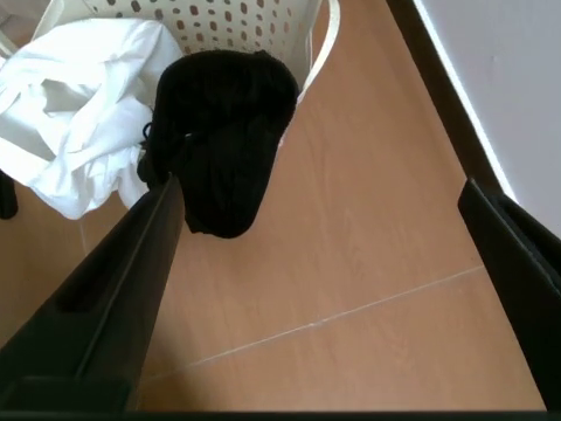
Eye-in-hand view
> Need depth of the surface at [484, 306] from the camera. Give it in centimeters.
Around 76.0 centimeters.
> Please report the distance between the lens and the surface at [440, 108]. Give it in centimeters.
The surface at [440, 108] sits about 86.6 centimeters away.
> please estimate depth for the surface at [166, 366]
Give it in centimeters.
That's 71.1 centimeters.
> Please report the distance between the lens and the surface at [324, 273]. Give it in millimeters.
Around 770 millimeters.
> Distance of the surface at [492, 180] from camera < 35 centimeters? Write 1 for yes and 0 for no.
0
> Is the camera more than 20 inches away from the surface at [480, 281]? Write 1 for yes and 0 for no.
1
